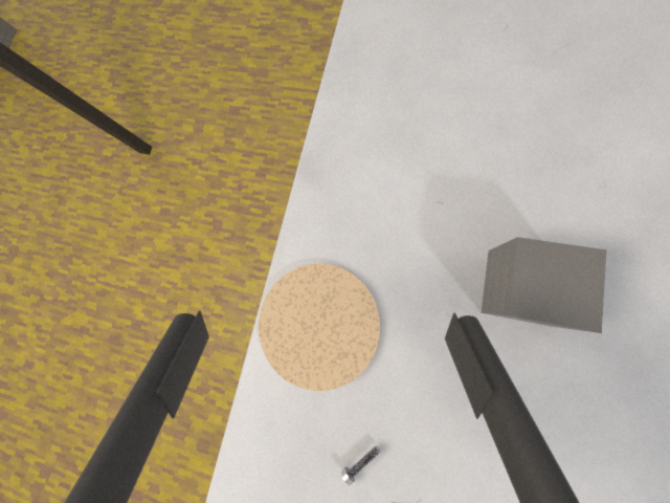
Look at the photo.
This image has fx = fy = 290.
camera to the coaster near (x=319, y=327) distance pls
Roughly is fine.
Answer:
8 inches
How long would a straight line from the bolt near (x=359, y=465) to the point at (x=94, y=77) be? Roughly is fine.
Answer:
74 inches
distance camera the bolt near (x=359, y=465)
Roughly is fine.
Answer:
7 inches
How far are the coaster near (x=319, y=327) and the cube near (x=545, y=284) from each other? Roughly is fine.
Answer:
6 inches
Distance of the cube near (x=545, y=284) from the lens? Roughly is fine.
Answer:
6 inches
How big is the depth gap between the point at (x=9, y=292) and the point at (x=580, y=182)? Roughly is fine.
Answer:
40 inches
